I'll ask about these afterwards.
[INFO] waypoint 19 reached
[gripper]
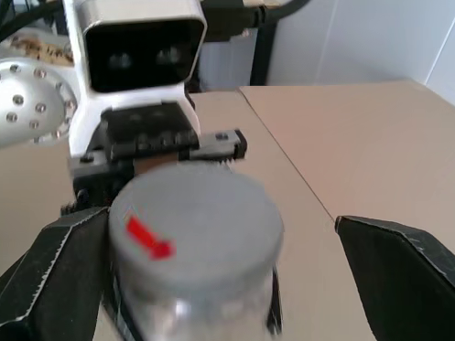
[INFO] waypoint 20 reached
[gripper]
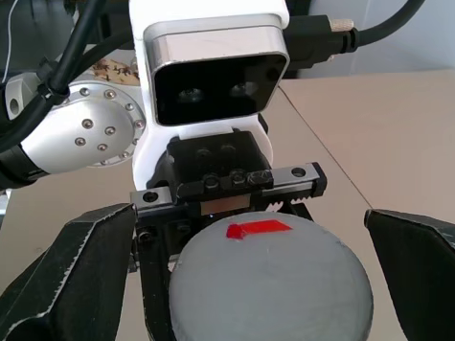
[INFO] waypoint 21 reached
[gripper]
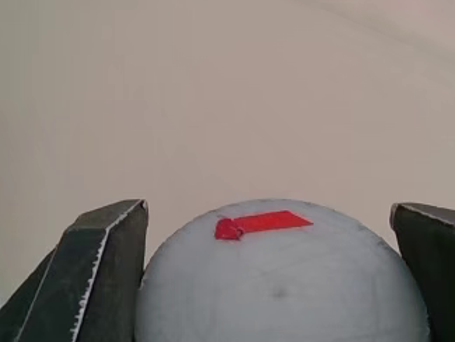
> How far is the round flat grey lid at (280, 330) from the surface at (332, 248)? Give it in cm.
1.8 centimetres
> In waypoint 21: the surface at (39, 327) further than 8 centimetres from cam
No
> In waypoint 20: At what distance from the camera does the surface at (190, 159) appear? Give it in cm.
13.9 centimetres
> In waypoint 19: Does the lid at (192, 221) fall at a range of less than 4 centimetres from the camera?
No
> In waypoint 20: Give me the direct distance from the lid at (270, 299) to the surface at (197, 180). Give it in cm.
6.1 centimetres
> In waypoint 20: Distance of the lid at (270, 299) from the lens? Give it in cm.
8.1 centimetres
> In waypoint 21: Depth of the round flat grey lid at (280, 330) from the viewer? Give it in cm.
7.8 centimetres
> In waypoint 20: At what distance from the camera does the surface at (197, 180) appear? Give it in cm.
13.3 centimetres
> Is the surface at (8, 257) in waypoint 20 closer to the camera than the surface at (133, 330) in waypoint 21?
No
